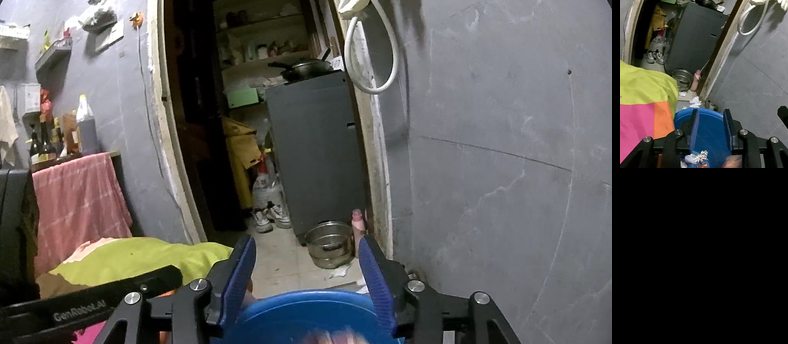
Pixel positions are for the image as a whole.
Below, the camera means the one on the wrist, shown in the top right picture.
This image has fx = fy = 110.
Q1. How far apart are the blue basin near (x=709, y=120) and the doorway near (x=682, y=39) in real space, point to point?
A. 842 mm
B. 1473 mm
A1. A

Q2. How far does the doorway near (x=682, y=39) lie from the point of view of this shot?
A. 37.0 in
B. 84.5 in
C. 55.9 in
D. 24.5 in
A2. A

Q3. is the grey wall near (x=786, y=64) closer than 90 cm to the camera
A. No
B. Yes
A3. B

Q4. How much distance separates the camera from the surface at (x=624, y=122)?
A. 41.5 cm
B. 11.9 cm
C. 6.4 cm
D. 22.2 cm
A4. B

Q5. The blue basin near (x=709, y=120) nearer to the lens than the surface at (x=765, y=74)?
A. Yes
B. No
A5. A

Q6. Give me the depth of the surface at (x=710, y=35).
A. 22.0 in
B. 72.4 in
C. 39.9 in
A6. C

